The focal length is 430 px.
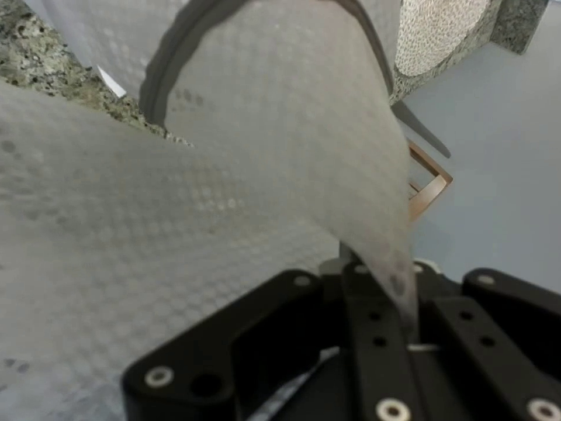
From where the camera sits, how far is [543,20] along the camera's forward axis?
1.025 meters

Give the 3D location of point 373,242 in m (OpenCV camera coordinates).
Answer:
(0.026, 0.009, 0.121)

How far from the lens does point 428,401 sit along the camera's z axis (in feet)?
0.263

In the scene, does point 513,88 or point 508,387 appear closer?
point 508,387

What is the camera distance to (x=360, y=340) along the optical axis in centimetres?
8.9

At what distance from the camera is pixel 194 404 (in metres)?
0.084

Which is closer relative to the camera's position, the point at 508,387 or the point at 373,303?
the point at 508,387

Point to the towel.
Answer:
[263, 147]

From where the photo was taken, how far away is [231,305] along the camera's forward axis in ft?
0.360

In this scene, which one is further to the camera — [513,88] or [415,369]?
[513,88]

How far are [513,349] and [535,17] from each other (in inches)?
45.72

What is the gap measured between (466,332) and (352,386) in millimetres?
30

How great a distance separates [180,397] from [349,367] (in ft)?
0.110

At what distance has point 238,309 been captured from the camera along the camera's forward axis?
0.108 metres

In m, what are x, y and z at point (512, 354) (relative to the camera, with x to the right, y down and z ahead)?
(0.046, 0.028, 0.083)

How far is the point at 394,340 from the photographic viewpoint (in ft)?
0.292

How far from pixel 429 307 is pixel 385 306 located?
13 millimetres

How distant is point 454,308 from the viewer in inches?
3.93
